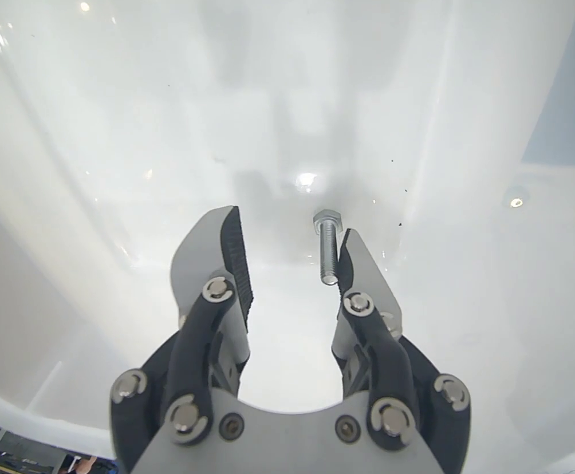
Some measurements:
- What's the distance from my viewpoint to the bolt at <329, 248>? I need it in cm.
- Roughly 11.9 cm from the viewpoint.
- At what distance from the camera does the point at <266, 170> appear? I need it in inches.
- Its depth is about 5.0 in.
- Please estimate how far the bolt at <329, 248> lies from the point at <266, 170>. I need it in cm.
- Just about 4.6 cm.
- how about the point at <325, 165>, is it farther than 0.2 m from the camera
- nope
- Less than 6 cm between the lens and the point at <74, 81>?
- nope
